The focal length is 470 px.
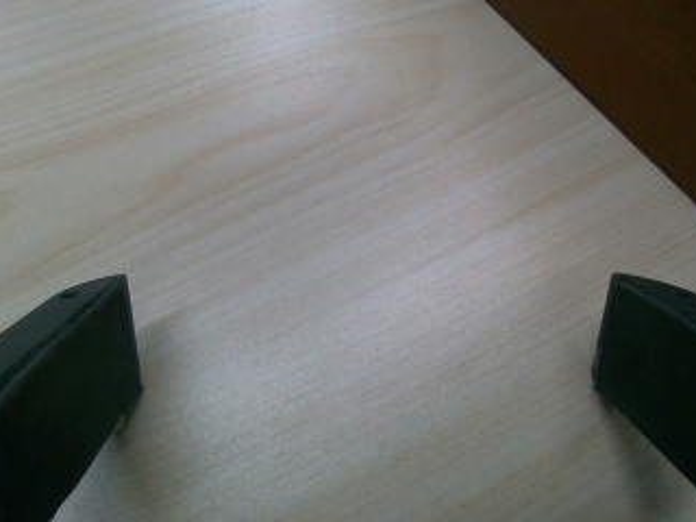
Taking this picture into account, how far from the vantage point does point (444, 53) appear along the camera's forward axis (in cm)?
14.4

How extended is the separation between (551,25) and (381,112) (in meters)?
0.055

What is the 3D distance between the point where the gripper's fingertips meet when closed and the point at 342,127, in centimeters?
4.7

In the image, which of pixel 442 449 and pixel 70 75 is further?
pixel 70 75

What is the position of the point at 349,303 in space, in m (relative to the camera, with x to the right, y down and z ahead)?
(0.000, 0.010, 0.107)

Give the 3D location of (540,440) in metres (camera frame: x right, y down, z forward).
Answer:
(0.038, 0.036, 0.097)

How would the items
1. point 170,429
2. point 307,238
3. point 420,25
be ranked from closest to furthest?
1. point 170,429
2. point 307,238
3. point 420,25

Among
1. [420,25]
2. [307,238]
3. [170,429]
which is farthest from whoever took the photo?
[420,25]

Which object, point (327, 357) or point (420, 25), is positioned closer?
point (327, 357)

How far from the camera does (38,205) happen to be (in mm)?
115

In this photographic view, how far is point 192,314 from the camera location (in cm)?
10.5

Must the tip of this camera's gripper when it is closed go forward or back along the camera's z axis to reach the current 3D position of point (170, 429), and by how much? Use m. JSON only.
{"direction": "back", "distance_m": 0.020}

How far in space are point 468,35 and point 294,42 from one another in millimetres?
54

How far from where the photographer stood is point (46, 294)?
0.343 ft

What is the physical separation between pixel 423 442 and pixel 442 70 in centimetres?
10.3

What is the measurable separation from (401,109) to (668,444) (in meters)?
0.097

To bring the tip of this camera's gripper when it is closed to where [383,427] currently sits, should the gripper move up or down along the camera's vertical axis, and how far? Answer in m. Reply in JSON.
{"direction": "down", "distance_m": 0.026}

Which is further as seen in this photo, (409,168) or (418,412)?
(409,168)

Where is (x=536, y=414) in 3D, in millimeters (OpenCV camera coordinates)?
(38, 31, 99)

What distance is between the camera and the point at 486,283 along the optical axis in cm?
11.1

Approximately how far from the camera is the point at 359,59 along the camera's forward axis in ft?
0.462

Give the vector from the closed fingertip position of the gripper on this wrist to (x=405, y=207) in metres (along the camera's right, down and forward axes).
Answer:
(0.012, -0.021, 0.005)

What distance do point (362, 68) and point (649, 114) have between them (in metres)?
0.076

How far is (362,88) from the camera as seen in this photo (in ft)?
0.445

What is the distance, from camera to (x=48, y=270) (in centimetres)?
10.7

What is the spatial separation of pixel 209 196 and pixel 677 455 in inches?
4.17

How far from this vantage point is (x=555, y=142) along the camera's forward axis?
13.0 centimetres
